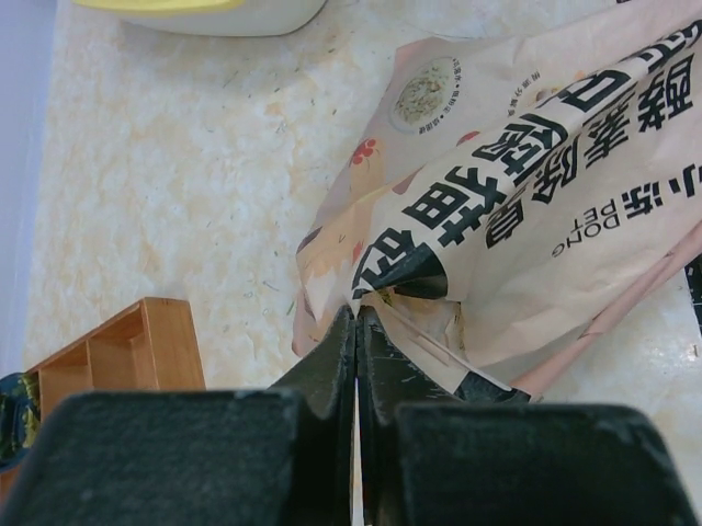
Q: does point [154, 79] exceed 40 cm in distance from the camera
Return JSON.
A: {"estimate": true}
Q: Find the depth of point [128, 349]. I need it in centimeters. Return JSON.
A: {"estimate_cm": 43.2}
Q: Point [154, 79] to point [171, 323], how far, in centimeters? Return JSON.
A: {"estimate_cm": 30.8}
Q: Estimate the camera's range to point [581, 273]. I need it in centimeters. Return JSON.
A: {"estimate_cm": 18.4}
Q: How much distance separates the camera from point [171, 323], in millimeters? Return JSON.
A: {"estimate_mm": 383}
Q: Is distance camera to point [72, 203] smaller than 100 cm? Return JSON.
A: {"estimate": true}
